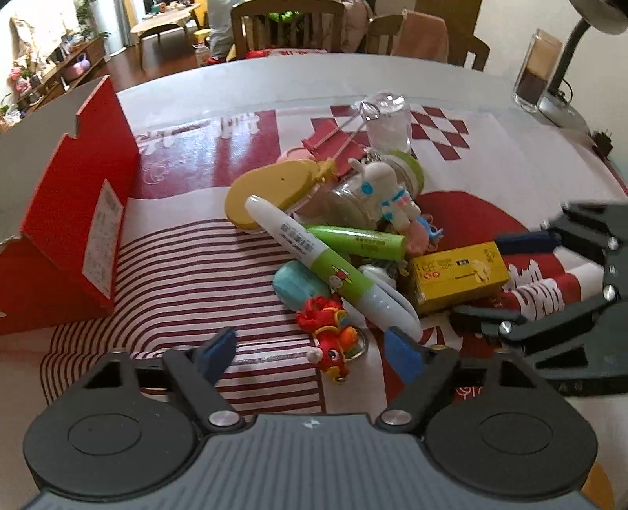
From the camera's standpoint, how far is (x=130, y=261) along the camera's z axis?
210mm

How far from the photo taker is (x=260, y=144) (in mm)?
284

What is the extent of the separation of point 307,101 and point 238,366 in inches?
12.61

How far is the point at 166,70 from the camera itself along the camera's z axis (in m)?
2.122

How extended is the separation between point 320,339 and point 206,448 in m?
0.112

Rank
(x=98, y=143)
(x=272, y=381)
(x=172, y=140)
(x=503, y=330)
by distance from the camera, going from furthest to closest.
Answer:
(x=172, y=140) > (x=98, y=143) > (x=272, y=381) > (x=503, y=330)

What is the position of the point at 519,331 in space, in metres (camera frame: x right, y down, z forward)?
(0.105, 0.035, 0.119)

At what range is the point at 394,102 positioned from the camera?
8.33 inches

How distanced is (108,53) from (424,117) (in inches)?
181.77

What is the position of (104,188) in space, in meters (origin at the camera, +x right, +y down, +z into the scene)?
(-0.173, -0.062, 0.198)

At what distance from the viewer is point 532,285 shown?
195 mm

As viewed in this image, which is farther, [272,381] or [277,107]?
[277,107]

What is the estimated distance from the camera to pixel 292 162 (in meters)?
0.212

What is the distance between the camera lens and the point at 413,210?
0.186m

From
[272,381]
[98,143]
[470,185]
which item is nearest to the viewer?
[272,381]

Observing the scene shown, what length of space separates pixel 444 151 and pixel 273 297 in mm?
238

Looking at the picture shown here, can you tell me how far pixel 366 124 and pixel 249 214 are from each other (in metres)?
0.126

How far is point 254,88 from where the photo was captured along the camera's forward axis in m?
0.358

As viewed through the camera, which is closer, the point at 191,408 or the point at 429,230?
the point at 191,408

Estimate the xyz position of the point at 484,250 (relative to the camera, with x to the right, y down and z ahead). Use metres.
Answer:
(0.120, -0.008, 0.179)

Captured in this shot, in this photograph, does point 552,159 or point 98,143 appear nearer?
point 98,143

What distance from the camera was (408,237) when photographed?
187 millimetres

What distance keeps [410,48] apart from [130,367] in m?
1.028
